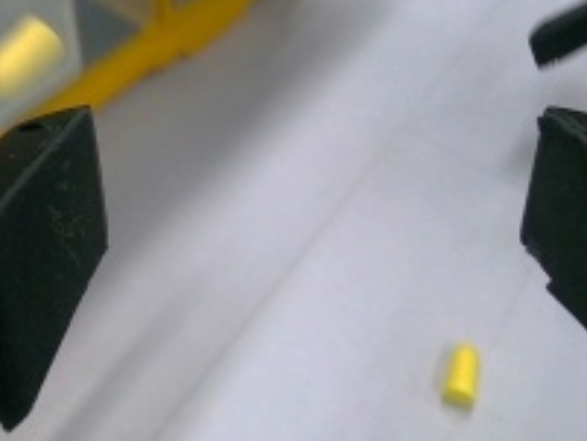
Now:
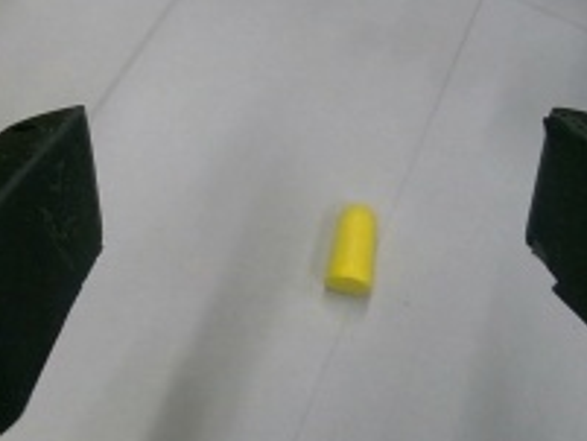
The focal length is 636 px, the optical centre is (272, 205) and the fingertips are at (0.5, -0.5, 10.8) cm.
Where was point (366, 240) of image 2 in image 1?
[472, 367]
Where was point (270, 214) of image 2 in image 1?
[403, 343]
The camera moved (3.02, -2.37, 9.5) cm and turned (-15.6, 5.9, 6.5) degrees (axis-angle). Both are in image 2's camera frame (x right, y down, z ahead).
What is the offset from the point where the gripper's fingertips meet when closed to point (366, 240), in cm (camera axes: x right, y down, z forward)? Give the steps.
Same point in image 1: (472, 367)
Lens distortion: small
Without the rotation = (472, 367) rotated by (15.6, -5.9, -6.5) degrees = (404, 170)
Shift in y = 170 - 240 = -70 px
Pixels from centre = 170 - 205 = -35 px
Depth = (focal length * move down - pixels from centre * move ahead) / shift = (636 * (-2.37) - (-35) * 9.5) / (-70) = (-1507.32 - (-332.5)) / (-70) = -1174.82 / (-70) = 16.8 cm
Right of the camera = (x - centre x) * depth / focal length = (366 - 272) * 16.8 / 636 = 2.5 cm
Down from the camera = (y - centre y) * depth / focal length = (240 - 205) * 16.8 / 636 = 0.9 cm
From the fingertips = (right, down, depth) - fingertips = (2.5, 0.9, 16.8) - (0.5, -0.5, 10.8) = (2.0, 1.4, 6.0) cm
Would closing now pinch that exact spot? no
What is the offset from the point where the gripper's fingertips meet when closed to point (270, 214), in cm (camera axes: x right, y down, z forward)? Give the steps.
Same point in image 1: (403, 343)
Lens distortion: small
Without the rotation = (403, 343) rotated by (15.6, -5.9, -6.5) degrees = (338, 156)
Shift in x = 338 - 270 = 68 px
Pixels from centre = 338 - 272 = 66 px
Depth = (focal length * move right - pixels from centre * move ahead) / shift = (636 * 3.02 - 66 * 9.5) / 68 = (1920.72 - 627) / 68 = 1293.72 / 68 = 19.0 cm
Right of the camera = (x - centre x) * depth / focal length = (270 - 272) * 19.0 / 636 = -0.1 cm
Down from the camera = (y - centre y) * depth / focal length = (214 - 205) * 19.0 / 636 = 0.3 cm
From the fingertips = (right, down, depth) - fingertips = (-0.1, 0.3, 19.0) - (0.5, -0.5, 10.8) = (-0.6, 0.8, 8.2) cm
Would closing now pinch that exact spot? no
